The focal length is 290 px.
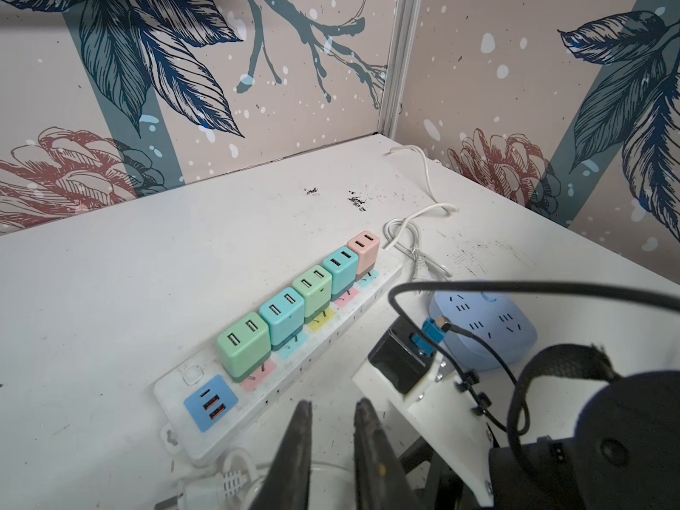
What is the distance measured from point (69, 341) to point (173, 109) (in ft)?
1.27

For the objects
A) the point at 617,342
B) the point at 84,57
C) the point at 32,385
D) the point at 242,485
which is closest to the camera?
the point at 242,485

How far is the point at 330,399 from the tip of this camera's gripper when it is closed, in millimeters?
209

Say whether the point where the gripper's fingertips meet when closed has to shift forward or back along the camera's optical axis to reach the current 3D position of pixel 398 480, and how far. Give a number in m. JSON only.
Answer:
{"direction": "back", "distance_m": 0.031}

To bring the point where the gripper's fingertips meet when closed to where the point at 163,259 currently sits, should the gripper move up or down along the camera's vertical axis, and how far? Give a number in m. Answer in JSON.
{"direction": "up", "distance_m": 0.043}

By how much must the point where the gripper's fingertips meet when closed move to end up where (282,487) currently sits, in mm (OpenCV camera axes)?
(-9, -2, -33)

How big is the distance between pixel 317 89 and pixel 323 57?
0.06m

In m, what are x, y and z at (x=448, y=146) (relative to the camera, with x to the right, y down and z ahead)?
(0.275, -0.259, 0.733)

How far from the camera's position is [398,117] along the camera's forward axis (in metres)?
0.82

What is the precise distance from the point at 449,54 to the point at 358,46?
20.9cm

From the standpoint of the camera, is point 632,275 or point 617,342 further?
point 632,275

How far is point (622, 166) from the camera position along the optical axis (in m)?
0.49

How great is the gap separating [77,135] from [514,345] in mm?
669

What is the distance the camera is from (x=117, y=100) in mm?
446

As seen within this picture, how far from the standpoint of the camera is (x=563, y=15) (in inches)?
18.59

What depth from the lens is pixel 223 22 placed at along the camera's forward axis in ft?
1.59

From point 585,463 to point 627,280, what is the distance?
0.51m

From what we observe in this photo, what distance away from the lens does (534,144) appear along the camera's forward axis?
582mm

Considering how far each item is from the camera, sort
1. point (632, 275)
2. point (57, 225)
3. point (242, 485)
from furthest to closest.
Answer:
point (632, 275), point (57, 225), point (242, 485)

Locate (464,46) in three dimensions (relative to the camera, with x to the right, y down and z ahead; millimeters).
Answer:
(266, -416, 611)

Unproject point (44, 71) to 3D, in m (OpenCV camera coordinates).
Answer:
(-0.411, -0.239, 0.381)

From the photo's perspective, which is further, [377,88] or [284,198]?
[377,88]

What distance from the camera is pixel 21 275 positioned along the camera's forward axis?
14.05 inches

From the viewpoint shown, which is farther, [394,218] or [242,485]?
[394,218]

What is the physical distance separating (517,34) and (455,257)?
0.42 metres

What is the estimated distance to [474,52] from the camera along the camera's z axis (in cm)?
59.9

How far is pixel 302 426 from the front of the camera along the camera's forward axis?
8.0 cm
